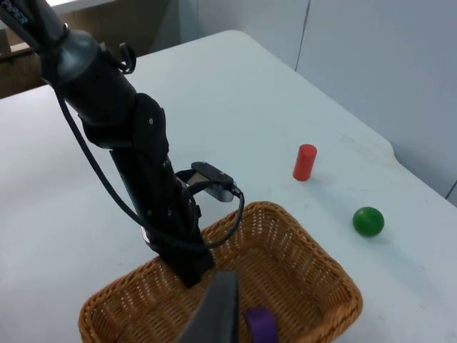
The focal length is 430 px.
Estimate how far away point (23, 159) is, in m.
0.729
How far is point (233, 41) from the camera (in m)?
1.041
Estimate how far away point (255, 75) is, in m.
0.951
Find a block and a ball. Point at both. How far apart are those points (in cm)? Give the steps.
Block: at (262, 325), depth ≈ 51.9 cm
Ball: at (369, 221), depth ≈ 64.5 cm
Difference in the image plane ≈ 20.2 cm
Depth difference = 64.5 − 51.9 = 12.6 cm
Distance = √(difference in the image plane² + depth difference²) = √(20.2² + 12.6²) = 23.8 cm
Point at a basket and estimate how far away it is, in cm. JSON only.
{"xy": [285, 271], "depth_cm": 60.6}
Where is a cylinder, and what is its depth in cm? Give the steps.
Location: (305, 161)
Edge pixels: (295, 160), (313, 164)
Size in pixels = √((313 − 295)² + (164 − 160)²) = 18 px
Real size ≈ 2.9 cm
Depth = focal length × real size ÷ size in pixels = 430 × 2.9 ÷ 18 = 69.3 cm
